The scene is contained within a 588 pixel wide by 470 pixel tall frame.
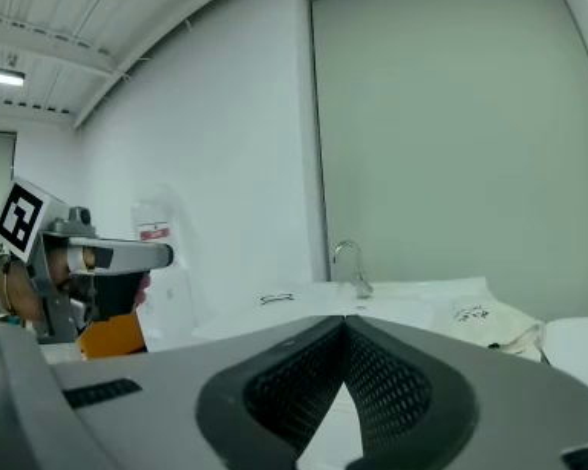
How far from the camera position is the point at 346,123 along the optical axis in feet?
3.541

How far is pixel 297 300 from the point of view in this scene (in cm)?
105.9

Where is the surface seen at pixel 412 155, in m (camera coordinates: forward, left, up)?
(0.938, -0.547, 0.371)

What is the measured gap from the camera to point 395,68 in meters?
0.905

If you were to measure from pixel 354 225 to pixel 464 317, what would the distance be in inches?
27.48

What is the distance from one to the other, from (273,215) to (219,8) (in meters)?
1.642

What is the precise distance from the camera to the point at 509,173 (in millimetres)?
721

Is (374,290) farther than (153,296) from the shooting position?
No

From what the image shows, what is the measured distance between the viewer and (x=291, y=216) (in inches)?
44.42

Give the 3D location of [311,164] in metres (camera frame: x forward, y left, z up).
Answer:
(1.126, -0.081, 0.352)

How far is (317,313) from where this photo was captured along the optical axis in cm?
93.0

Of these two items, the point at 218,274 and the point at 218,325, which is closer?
the point at 218,325

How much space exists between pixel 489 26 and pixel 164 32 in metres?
2.353

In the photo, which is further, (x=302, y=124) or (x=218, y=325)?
(x=302, y=124)

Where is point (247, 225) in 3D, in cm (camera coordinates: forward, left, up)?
(128.3, 25.4, 4.7)

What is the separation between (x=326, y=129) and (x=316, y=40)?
23.48 inches

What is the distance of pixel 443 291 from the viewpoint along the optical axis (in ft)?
2.647

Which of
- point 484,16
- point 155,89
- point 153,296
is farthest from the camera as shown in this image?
point 155,89

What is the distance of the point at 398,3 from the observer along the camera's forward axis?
818mm

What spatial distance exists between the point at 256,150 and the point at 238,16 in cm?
103.3

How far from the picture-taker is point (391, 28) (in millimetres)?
872

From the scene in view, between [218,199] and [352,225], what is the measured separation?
80.1 centimetres

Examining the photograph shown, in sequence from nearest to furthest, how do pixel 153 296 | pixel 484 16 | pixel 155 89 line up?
1. pixel 484 16
2. pixel 153 296
3. pixel 155 89
